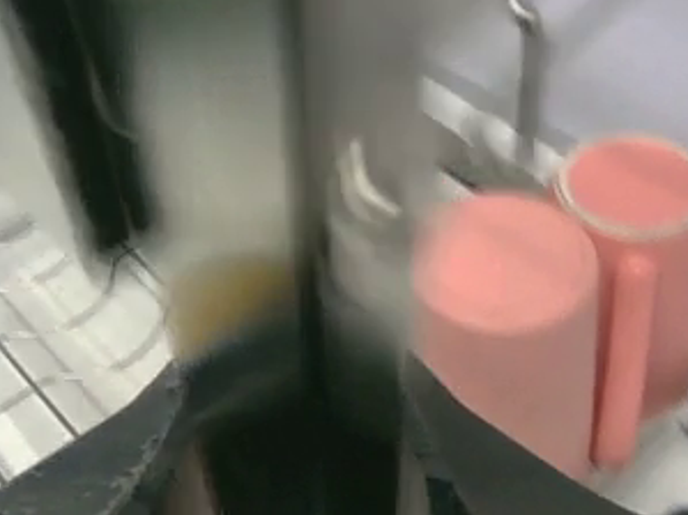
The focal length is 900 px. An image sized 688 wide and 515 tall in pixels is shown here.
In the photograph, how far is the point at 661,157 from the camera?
346mm

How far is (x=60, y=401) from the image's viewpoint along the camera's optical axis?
18.21 inches

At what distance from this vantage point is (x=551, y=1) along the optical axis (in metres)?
0.56

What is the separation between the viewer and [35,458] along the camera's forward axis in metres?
0.44

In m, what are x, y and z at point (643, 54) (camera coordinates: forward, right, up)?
(0.525, 0.173, 0.118)

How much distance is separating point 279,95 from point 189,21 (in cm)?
1.0

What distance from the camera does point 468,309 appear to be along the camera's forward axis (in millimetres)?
276

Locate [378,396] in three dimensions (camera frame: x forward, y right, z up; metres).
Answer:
(0.101, 0.004, -0.016)

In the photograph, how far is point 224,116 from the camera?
8.1cm

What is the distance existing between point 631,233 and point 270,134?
26.4 cm

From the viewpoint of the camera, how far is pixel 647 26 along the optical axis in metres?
0.51

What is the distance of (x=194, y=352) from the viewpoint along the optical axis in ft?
0.34

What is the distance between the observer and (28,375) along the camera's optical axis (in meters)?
0.47

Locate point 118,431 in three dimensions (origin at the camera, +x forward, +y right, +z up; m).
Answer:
(0.099, -0.025, -0.019)
